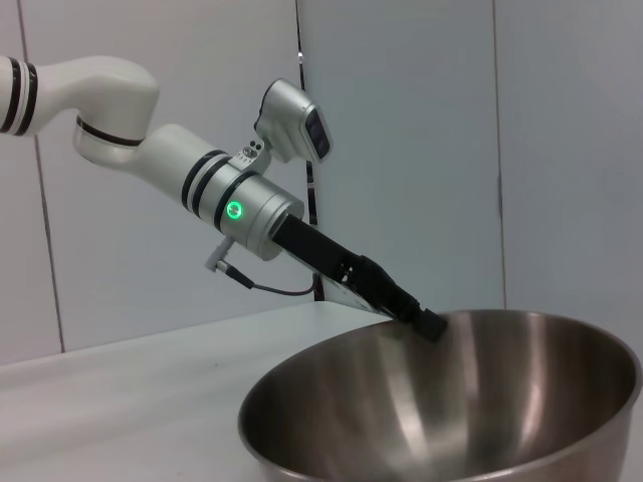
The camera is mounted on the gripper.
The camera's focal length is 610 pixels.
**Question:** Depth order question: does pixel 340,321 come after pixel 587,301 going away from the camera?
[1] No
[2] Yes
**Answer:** [2]

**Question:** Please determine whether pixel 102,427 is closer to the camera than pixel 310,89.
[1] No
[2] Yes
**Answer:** [2]

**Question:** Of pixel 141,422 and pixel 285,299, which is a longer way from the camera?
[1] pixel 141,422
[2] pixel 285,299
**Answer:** [2]

